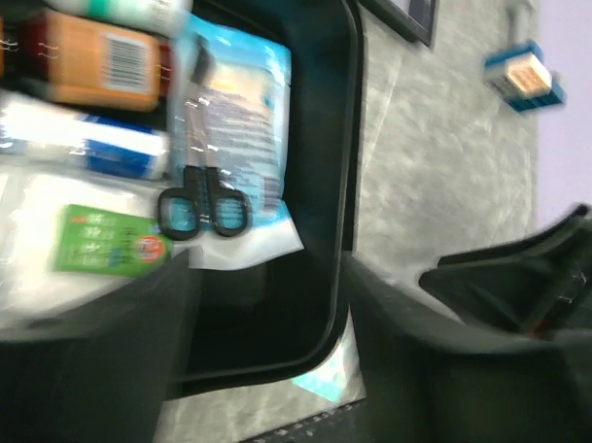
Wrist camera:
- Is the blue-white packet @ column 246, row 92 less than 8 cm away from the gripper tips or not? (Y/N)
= N
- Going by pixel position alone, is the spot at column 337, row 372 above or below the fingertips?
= below
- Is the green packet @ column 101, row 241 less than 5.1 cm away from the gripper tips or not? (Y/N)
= N
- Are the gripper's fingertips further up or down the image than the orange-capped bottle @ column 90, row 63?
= down
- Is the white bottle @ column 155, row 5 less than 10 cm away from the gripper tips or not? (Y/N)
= N
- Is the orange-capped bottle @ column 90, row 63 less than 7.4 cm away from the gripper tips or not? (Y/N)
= N
